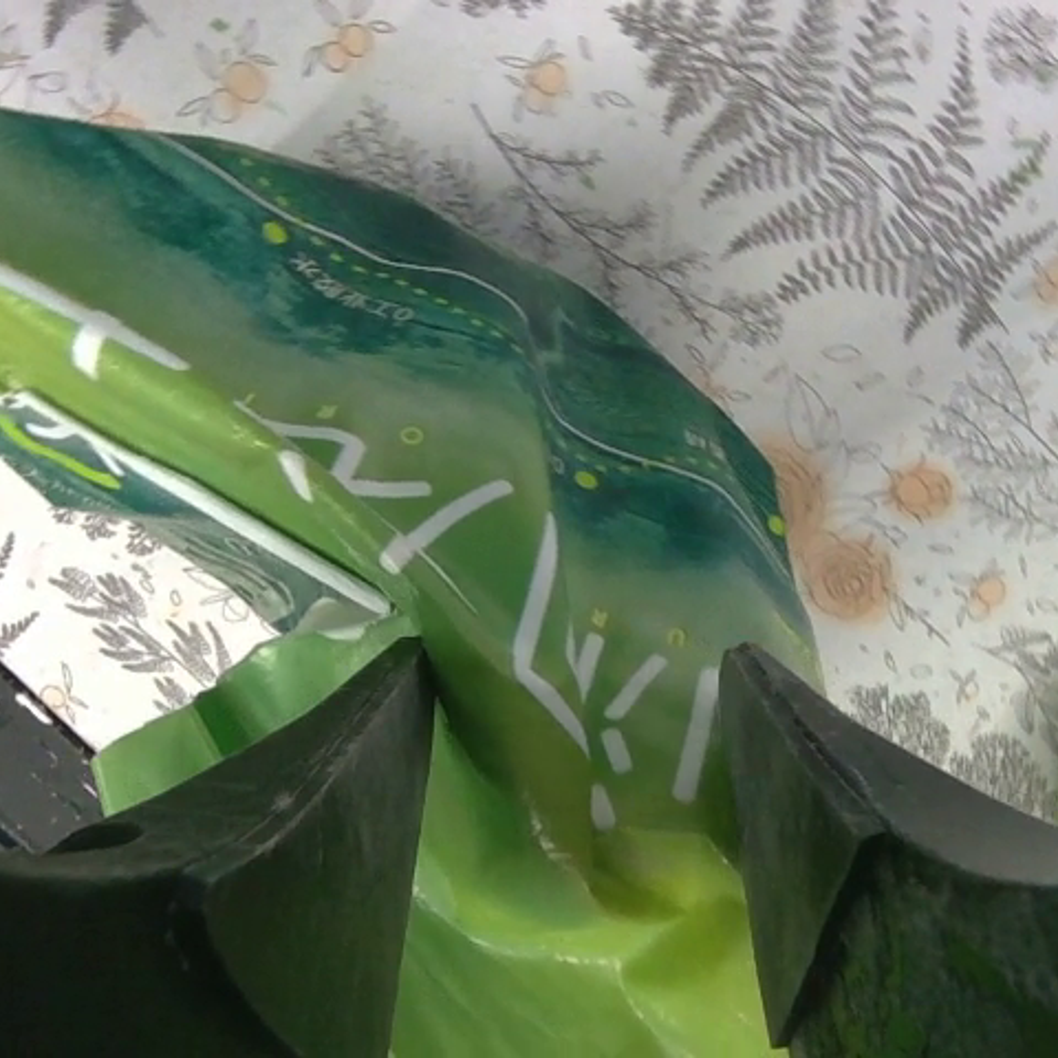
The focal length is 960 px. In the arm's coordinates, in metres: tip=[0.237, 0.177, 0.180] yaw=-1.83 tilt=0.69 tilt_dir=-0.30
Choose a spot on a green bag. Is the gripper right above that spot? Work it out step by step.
Green bag: pixel (256, 362)
Spot straight below the gripper: (581, 656)
Offset right in the image ~ -0.054 m
Offset up in the image ~ 0.046 m
Image right, in the arm's axes = (cos(yaw), sin(yaw)) = (cos(-1.83), sin(-1.83)) = (-0.256, -0.967)
Image up, in the arm's axes = (-sin(yaw), cos(yaw)) = (0.967, -0.256)
Move = offset right * image right + offset up * image up = -0.054 * (-0.256, -0.967) + 0.046 * (0.967, -0.256) = (0.058, 0.040) m
Target = tip + move = (0.237, 0.177) + (0.058, 0.040) = (0.295, 0.217) m
Distance to move = sqrt(0.058**2 + 0.040**2) = 0.070 m
Lined up (within 0.02 m)? 0.070 >= 0.02, so no
